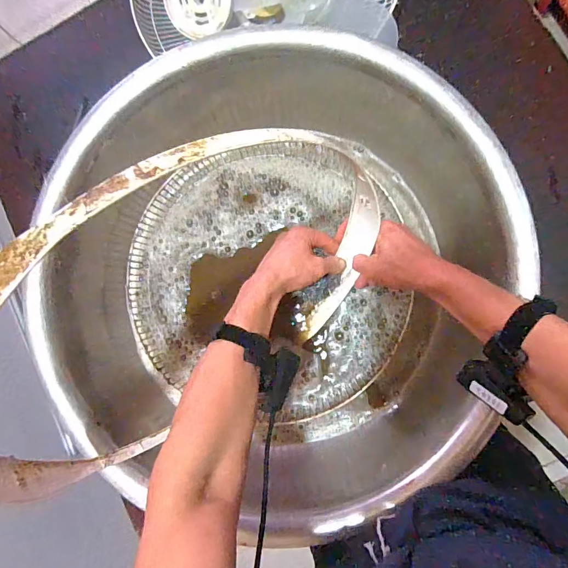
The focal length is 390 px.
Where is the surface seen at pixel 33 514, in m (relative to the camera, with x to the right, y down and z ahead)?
(-0.560, 0.516, 0.863)

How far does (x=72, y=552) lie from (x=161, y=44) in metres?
1.09

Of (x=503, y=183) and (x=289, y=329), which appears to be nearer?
(x=503, y=183)

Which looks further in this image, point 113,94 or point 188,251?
point 188,251

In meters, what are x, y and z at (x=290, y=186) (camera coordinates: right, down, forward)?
(0.010, -0.155, 0.615)

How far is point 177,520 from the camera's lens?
0.29m

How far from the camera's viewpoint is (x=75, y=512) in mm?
928

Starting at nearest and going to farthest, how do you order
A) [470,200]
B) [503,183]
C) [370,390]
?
[503,183] < [470,200] < [370,390]

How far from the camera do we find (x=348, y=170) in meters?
0.60

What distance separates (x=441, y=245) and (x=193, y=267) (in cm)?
38.8

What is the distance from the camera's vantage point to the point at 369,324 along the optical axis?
1.933 feet

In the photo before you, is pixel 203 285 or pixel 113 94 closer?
pixel 113 94

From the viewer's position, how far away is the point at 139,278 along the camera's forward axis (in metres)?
0.64

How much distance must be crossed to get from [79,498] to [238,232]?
81.1cm

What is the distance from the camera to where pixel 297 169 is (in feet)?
2.02

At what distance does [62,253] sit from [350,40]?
48.4cm

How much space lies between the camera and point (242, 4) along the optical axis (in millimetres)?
649

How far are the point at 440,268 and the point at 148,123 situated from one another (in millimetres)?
451

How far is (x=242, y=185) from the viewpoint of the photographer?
62.6 centimetres

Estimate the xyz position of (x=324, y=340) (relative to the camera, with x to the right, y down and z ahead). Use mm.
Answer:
(62, 87, 596)

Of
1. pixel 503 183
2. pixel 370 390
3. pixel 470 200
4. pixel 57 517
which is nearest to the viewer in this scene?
pixel 503 183

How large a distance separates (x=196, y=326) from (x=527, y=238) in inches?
18.78

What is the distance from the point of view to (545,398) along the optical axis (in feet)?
1.08
